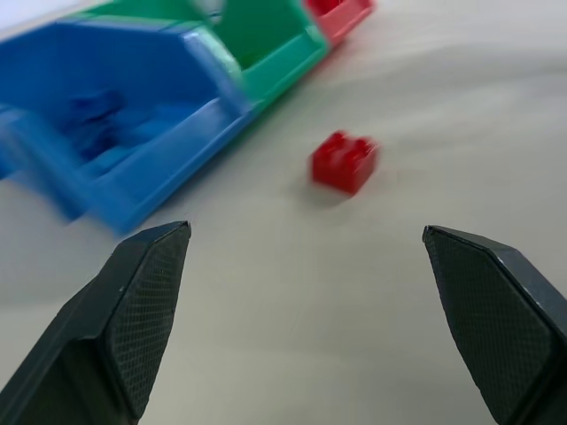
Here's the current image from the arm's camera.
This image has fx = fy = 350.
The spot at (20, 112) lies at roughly 7 inches from the camera.
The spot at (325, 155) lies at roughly 8 inches from the camera.
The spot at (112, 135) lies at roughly 10 inches from the camera.
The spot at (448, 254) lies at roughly 4 inches from the camera.
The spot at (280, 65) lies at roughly 10 inches from the camera.
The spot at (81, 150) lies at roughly 10 inches from the camera.
